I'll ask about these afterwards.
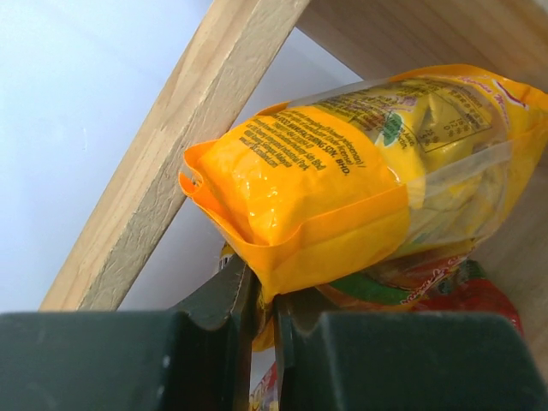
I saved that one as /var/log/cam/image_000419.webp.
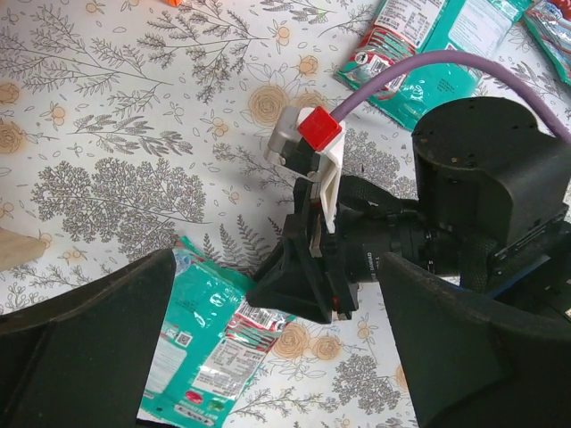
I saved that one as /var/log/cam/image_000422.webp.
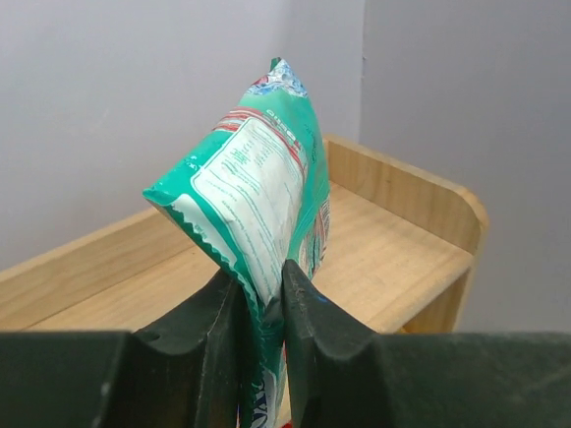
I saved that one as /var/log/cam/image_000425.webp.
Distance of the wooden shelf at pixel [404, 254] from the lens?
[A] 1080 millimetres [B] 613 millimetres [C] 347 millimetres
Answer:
[C] 347 millimetres
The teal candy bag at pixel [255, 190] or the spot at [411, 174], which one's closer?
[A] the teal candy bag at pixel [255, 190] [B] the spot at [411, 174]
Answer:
[A] the teal candy bag at pixel [255, 190]
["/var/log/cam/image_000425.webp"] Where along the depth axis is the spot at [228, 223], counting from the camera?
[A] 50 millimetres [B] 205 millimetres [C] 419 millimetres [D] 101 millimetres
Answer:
[D] 101 millimetres
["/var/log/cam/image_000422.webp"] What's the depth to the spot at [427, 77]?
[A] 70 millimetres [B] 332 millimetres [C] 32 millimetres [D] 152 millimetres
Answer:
[B] 332 millimetres
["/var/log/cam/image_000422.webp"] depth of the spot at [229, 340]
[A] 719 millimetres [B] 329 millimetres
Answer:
[B] 329 millimetres
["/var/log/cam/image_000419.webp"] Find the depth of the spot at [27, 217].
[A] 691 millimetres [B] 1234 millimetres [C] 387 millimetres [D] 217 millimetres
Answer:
[C] 387 millimetres
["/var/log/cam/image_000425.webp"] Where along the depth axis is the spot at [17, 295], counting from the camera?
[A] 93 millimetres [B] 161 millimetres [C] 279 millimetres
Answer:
[C] 279 millimetres
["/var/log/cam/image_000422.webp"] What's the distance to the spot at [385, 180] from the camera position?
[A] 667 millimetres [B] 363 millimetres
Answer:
[B] 363 millimetres
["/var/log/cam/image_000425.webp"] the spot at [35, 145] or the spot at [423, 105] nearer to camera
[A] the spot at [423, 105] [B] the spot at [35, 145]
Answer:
[B] the spot at [35, 145]
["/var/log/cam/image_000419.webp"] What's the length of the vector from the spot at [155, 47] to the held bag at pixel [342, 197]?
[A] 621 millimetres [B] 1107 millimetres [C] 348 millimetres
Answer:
[C] 348 millimetres
